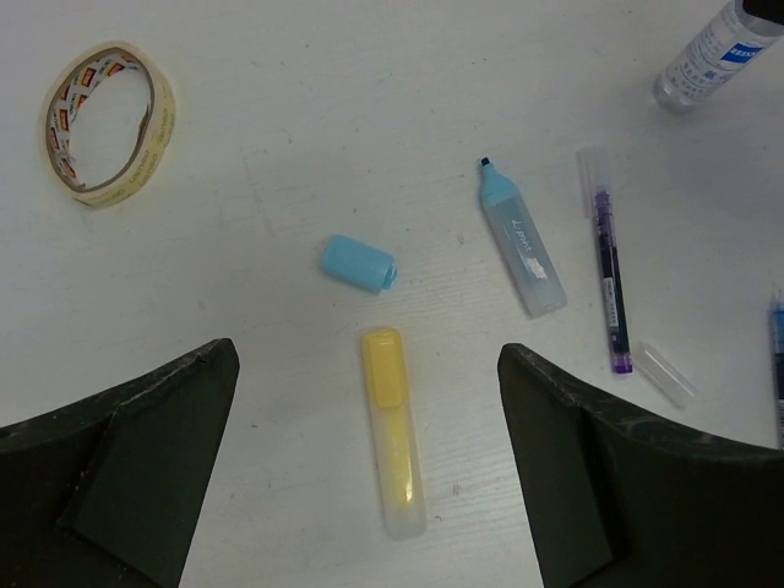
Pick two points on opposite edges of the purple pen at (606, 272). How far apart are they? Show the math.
Physical size ≈ 14.3 cm
Edge pixels: (591, 147), (618, 372)
Size in pixels = √((618 − 591)² + (372 − 147)²) = 227 px
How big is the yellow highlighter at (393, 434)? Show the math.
Physical size ≈ 12.2 cm
Edge pixels: (379, 330), (408, 537)
Size in pixels = √((408 − 379)² + (537 − 330)²) = 209 px
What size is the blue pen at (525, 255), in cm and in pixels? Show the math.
Physical size ≈ 10.3 cm
Edge pixels: (482, 159), (550, 311)
Size in pixels = √((550 − 482)² + (311 − 159)²) = 167 px
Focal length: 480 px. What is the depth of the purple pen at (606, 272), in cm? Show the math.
Distance = focal length × physical size ÷ size in pixels = 480 × 14.3 ÷ 227 = 30.2 cm
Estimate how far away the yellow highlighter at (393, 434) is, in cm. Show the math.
Distance = focal length × physical size ÷ size in pixels = 480 × 12.2 ÷ 209 = 28.0 cm
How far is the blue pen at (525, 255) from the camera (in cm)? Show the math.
Distance = focal length × physical size ÷ size in pixels = 480 × 10.3 ÷ 167 = 29.6 cm
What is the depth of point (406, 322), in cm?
29.6
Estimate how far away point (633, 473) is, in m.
0.068
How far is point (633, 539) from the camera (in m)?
0.069
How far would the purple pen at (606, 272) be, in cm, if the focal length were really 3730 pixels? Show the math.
Distance = focal length × physical size ÷ size in pixels = 3730 × 14.3 ÷ 227 = 235.0 cm
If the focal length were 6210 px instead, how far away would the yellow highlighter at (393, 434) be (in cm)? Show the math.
Distance = focal length × physical size ÷ size in pixels = 6210 × 12.2 ÷ 209 = 362.5 cm
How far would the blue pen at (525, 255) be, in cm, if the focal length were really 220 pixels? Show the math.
Distance = focal length × physical size ÷ size in pixels = 220 × 10.3 ÷ 167 = 13.6 cm
